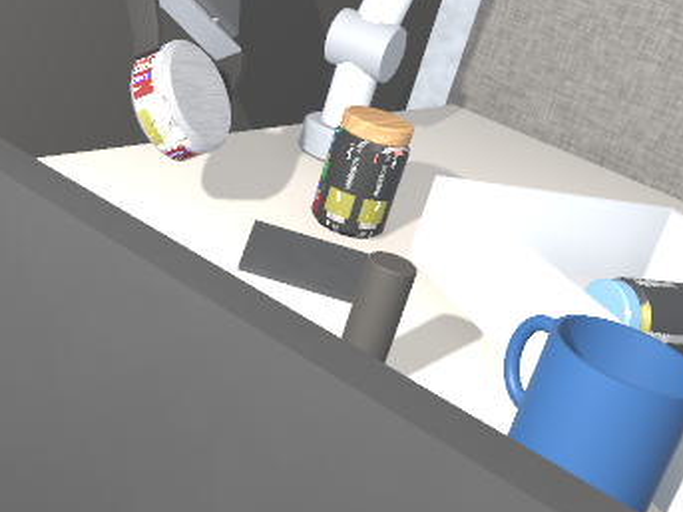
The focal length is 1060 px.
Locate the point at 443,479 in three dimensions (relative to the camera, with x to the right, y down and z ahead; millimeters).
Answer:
(24, 54, 264)

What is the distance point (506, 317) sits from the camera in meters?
0.782

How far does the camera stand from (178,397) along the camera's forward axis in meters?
0.307

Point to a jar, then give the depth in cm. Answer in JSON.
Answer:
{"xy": [363, 172], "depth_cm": 87.4}

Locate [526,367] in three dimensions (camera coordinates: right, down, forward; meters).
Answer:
(0.128, 0.077, 0.758)

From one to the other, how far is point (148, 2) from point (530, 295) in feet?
1.121

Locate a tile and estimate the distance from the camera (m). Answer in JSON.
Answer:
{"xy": [303, 261], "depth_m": 0.810}

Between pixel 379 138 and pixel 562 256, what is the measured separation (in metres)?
0.215

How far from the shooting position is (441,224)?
0.863 metres

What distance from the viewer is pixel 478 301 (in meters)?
0.812

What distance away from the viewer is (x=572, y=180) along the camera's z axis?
1.301 m

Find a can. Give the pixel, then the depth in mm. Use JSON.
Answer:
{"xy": [182, 100], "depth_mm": 733}

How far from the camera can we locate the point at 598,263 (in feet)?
3.238

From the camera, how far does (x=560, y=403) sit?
1.927 ft

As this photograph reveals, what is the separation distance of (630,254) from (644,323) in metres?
0.211

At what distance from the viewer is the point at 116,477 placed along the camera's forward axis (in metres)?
0.326
